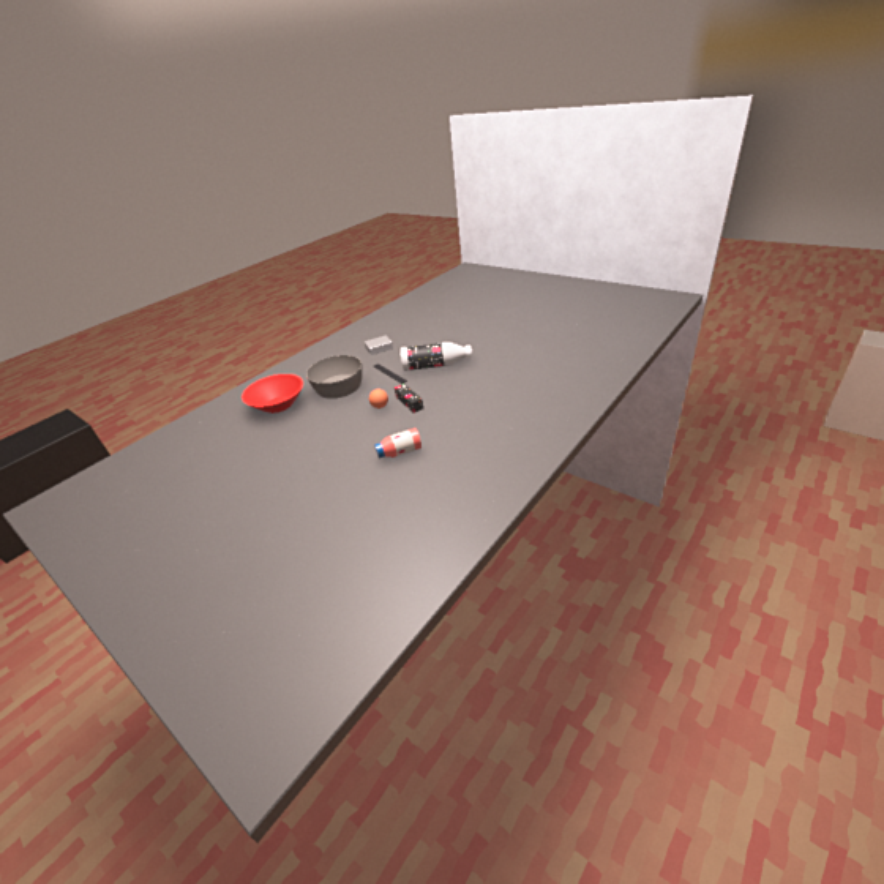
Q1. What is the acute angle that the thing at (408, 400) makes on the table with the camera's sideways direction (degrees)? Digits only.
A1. 58

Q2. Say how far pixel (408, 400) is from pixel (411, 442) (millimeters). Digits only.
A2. 168

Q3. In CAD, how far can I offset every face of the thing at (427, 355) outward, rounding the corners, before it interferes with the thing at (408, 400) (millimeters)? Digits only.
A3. 94

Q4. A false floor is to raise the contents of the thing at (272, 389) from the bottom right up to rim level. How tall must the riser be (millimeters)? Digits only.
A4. 43

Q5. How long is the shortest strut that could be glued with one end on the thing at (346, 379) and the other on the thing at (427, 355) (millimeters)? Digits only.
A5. 102

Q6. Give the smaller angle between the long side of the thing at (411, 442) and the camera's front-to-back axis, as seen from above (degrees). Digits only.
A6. 74

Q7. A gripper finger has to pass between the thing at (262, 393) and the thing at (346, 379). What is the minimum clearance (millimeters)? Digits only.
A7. 13

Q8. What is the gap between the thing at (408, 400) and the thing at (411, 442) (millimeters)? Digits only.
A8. 106

